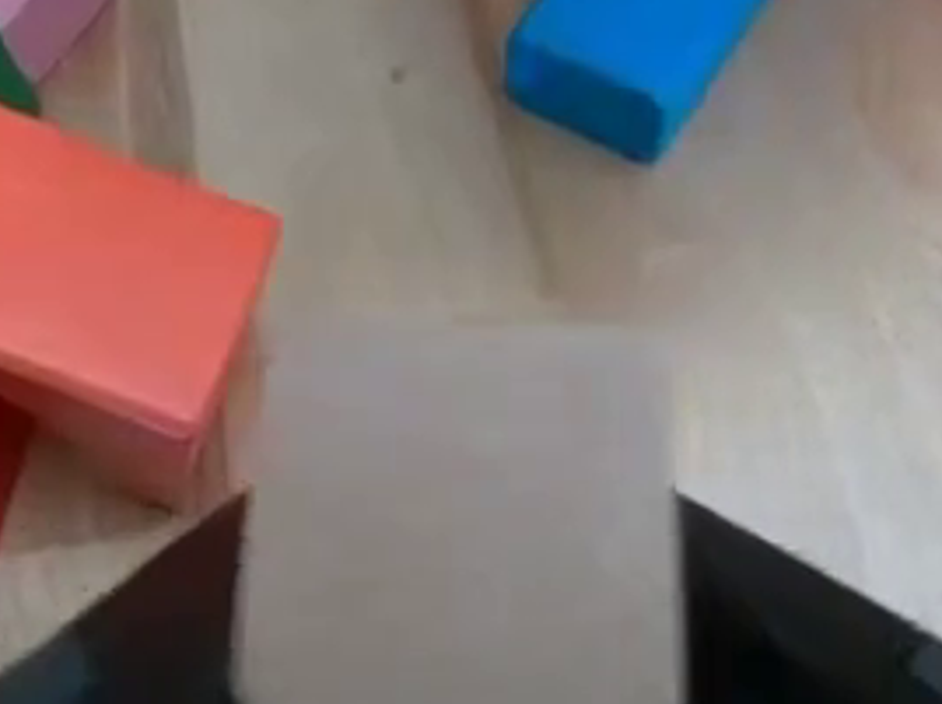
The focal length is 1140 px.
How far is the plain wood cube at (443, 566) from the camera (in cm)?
8.1
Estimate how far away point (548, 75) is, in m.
0.16
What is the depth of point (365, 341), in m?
0.09
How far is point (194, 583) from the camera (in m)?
0.08
